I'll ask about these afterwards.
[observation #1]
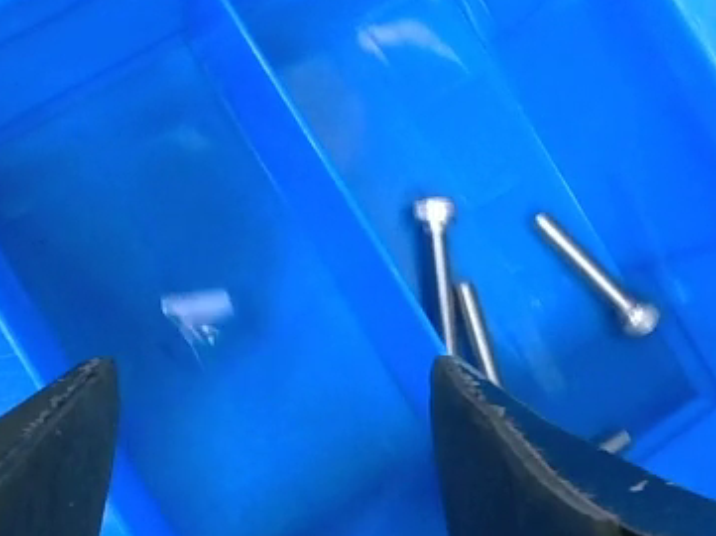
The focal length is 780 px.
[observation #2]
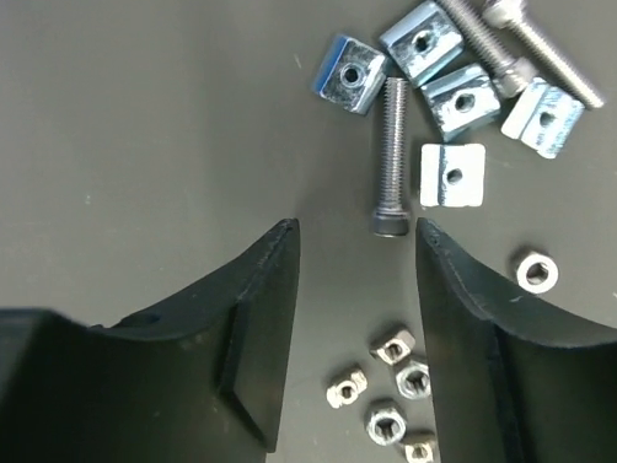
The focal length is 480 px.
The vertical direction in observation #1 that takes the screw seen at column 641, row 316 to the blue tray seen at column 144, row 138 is up.
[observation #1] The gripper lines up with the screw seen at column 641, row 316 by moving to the right.
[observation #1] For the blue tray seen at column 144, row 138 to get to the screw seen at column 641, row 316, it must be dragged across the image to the right.
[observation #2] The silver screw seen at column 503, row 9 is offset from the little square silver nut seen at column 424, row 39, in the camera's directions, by 2 cm to the right, 1 cm up and 1 cm back.
